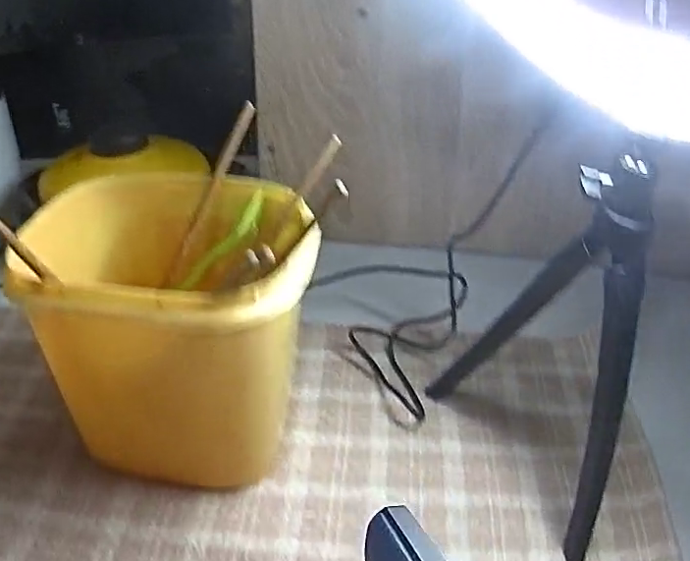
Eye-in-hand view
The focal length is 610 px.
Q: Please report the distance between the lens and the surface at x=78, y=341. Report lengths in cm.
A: Approximately 25.4 centimeters.
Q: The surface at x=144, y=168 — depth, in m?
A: Roughly 0.450 meters.
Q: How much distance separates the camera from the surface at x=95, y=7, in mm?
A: It's roughly 552 millimeters from the lens.
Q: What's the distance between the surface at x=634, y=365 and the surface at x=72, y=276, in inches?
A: It comes to 16.4 inches.
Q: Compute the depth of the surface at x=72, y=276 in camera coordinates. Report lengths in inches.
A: Roughly 12.1 inches from the viewpoint.
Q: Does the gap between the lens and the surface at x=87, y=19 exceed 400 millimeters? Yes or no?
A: Yes
